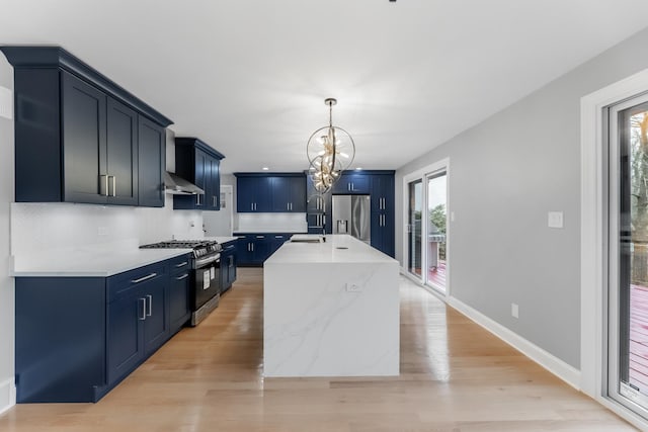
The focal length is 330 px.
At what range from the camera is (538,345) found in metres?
2.76

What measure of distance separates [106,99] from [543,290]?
394 centimetres

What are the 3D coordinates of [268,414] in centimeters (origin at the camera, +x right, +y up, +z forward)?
(-35, -125, 205)

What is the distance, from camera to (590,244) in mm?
2242

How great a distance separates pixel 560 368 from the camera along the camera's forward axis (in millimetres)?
2492

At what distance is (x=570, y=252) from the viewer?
2445 millimetres

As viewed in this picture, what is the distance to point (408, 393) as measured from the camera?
229 cm

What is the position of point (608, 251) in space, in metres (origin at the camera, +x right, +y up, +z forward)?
(1.90, -0.24, 2.19)

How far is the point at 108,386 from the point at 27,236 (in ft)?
3.91

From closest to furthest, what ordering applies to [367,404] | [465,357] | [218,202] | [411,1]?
[411,1]
[367,404]
[465,357]
[218,202]

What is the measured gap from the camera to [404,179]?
6812mm

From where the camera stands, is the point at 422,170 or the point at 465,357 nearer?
the point at 465,357

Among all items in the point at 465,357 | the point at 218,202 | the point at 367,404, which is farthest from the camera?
the point at 218,202

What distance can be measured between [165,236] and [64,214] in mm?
1706

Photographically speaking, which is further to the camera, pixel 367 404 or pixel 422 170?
pixel 422 170

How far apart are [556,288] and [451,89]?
183cm

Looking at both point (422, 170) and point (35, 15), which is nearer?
point (35, 15)

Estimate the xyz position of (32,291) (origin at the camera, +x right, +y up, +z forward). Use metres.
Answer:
(-1.92, -0.50, 2.16)

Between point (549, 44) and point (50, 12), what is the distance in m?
2.92

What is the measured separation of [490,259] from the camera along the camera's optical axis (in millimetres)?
3543

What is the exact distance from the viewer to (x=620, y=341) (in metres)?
2.15

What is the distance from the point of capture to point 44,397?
7.12 ft

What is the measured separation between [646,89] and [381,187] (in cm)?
556
